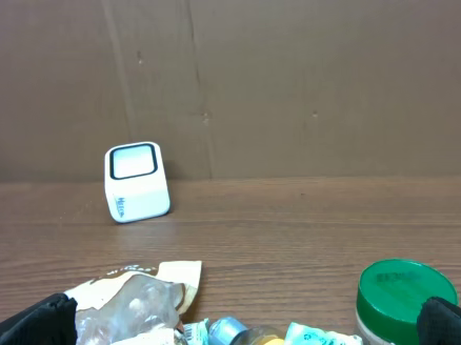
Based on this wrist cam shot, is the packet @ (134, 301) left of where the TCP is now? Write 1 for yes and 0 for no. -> 1
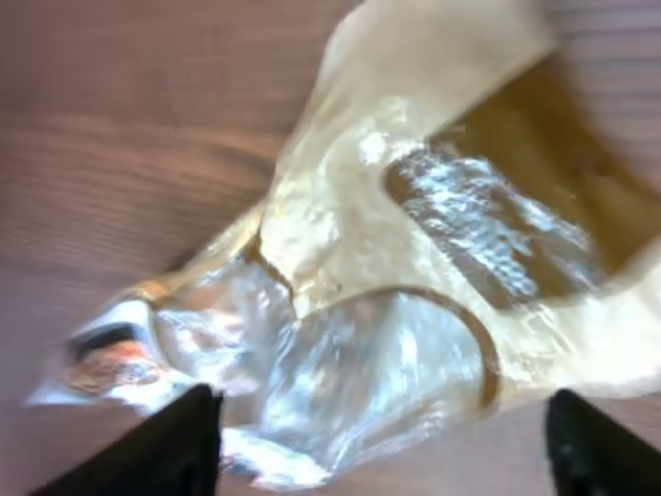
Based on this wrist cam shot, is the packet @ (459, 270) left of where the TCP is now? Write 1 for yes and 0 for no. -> 0
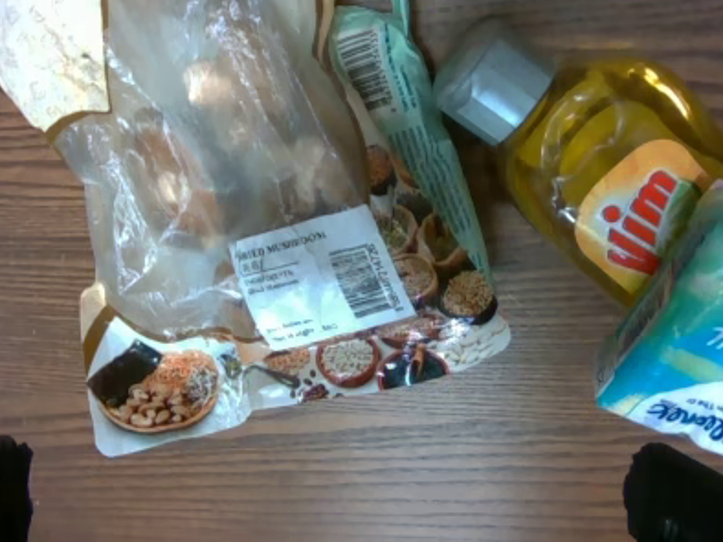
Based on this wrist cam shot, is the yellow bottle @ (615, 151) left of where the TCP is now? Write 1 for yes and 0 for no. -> 0
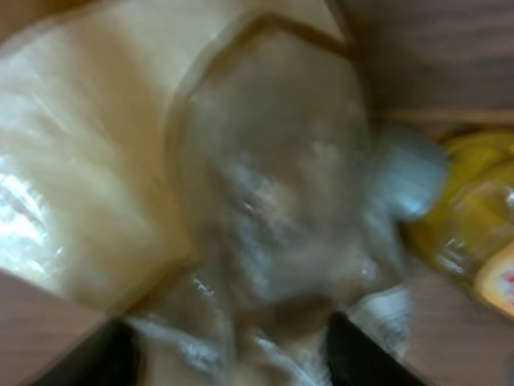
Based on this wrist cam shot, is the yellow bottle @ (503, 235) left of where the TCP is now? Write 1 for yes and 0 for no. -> 0
